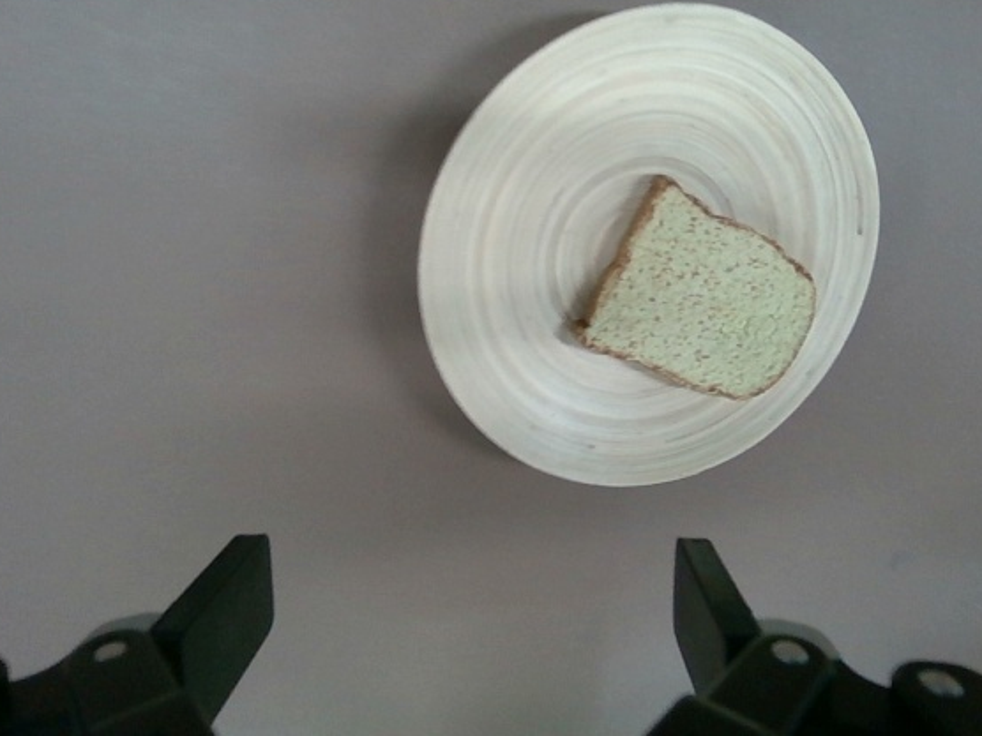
**Is the target, the bread, left or right of where the fingers are?
A) left
B) right**
B)

**How much further along its pointing direction must the tool tip go to reach the level of the bread?
A) 0.567 metres
B) 0.204 metres
C) 0.403 metres
D) 0.287 metres**
D)

**How far in front of the tool tip does the plate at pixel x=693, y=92 sit along the gripper's axis, ignoring sideways offset?
A) 0.261 metres
B) 0.119 metres
C) 0.573 metres**
A)

**For the plate, what's the left/right correction for the gripper?
A) left: 0.116 metres
B) right: 0.116 metres**
B)

